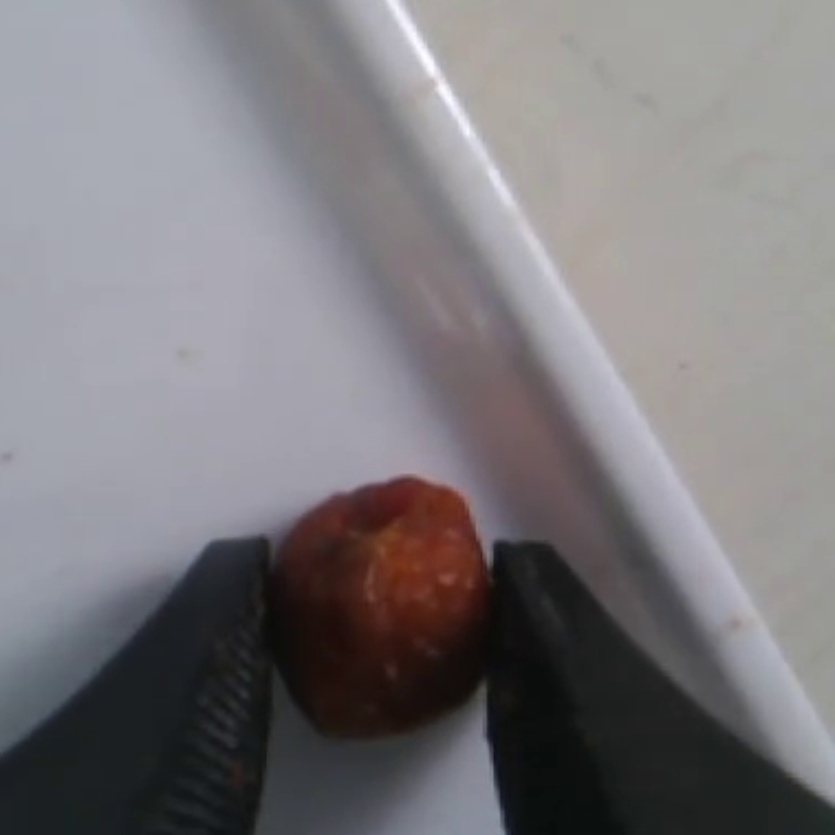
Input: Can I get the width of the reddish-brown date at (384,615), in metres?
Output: 0.022
